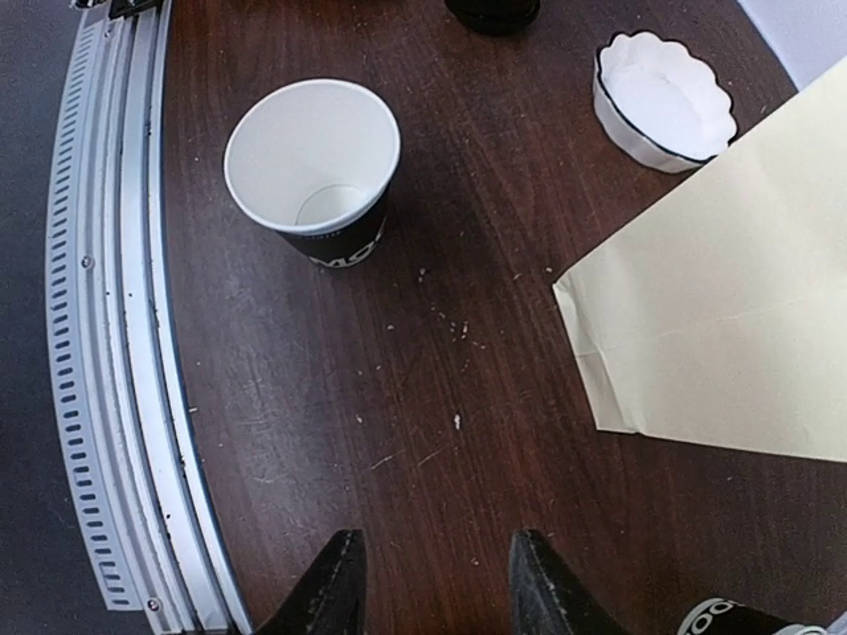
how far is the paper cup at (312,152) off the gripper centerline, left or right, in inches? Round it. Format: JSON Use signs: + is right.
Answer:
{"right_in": -3}
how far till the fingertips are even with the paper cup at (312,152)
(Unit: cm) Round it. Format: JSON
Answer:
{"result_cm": 22}
